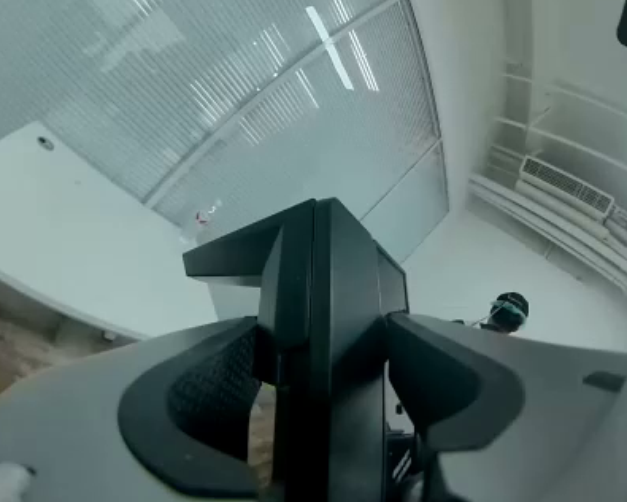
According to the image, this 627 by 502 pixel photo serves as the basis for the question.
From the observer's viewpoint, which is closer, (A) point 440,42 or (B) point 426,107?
(A) point 440,42

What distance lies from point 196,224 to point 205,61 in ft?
2.163

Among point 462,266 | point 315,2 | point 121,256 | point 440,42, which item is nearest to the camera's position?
point 121,256

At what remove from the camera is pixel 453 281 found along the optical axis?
92.96 inches

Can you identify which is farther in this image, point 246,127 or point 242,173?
point 242,173

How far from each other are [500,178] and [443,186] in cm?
101.6

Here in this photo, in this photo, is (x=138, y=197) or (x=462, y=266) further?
(x=462, y=266)

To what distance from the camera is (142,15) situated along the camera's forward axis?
453mm

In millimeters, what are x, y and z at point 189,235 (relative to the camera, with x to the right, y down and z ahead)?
(-537, -52, 979)

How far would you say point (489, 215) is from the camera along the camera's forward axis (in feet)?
8.125

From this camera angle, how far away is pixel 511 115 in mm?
1835

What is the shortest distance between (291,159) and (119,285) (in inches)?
35.67

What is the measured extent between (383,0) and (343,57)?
39.9cm

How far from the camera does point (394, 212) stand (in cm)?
187.7

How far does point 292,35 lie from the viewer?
744mm

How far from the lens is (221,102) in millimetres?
807

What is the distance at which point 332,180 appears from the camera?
1350 mm

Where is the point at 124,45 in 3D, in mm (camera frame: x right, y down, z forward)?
(-655, -654, 493)

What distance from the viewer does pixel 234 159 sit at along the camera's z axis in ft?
3.253

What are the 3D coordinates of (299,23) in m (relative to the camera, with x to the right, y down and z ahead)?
(-0.065, -0.936, 0.717)

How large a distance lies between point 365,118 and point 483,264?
214.5 cm

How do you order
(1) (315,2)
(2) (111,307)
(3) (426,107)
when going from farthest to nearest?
(3) (426,107) → (1) (315,2) → (2) (111,307)

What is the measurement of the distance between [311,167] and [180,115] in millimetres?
699
